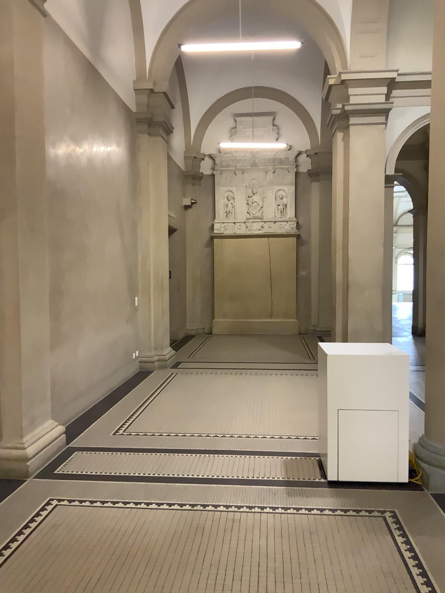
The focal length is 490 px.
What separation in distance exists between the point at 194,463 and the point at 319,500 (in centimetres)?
116

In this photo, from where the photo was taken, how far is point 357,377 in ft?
12.2

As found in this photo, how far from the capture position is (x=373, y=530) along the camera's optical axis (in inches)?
121

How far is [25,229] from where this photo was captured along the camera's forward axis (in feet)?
13.1

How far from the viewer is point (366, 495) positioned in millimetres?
3564

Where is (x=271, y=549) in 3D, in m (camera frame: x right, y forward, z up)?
(0.29, 2.87, -1.50)

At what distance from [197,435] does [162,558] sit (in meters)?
2.06

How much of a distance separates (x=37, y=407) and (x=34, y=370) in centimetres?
34

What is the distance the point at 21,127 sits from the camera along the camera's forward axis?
3977 mm

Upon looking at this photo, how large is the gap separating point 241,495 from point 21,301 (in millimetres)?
2285

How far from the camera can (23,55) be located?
13.3ft

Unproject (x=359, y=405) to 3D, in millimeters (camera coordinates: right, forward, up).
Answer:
(1037, 3721, -869)

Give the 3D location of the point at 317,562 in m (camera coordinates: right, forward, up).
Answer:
(0.53, 2.74, -1.51)

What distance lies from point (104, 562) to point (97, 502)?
767mm

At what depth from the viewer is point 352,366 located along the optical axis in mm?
3719

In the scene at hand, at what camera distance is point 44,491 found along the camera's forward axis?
12.0ft

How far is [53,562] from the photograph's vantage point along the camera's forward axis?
276 cm

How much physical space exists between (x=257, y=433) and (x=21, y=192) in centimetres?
308
